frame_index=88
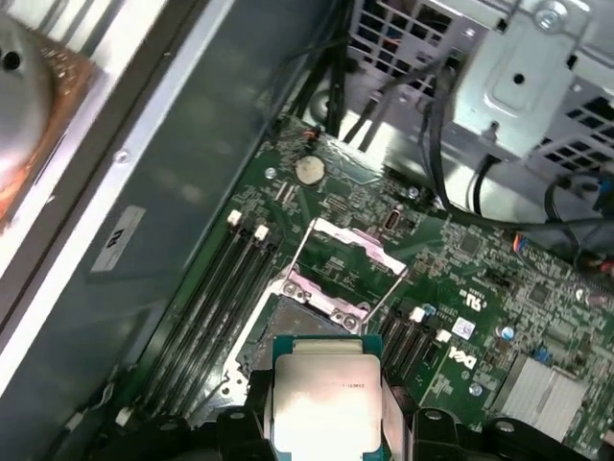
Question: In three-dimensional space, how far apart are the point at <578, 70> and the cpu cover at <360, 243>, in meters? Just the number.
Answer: 0.154

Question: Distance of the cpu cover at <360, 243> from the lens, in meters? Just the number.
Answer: 0.266

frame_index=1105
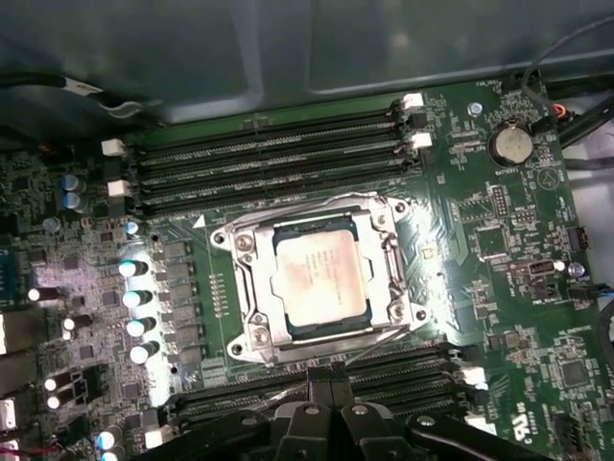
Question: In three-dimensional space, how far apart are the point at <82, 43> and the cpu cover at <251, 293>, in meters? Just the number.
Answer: 0.122

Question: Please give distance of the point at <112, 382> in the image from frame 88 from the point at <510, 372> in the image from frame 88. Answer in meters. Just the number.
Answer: 0.264

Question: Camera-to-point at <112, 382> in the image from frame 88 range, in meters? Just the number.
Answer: 0.244

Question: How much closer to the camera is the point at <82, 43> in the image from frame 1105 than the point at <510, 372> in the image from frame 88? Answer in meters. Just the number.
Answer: 0.124

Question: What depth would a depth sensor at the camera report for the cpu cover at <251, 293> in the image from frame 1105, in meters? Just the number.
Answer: 0.187

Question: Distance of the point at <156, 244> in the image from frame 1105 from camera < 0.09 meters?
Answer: no

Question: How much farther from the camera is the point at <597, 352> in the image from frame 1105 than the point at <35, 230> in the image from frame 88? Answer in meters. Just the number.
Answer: 0.081

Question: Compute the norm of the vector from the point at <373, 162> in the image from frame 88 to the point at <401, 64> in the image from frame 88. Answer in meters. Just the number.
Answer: 0.069

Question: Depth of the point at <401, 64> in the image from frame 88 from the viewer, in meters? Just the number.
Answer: 0.262

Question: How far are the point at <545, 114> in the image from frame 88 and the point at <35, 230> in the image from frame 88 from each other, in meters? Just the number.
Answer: 0.222

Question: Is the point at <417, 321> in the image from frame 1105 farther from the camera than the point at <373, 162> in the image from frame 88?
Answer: no

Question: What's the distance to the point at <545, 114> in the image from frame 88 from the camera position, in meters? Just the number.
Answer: 0.187

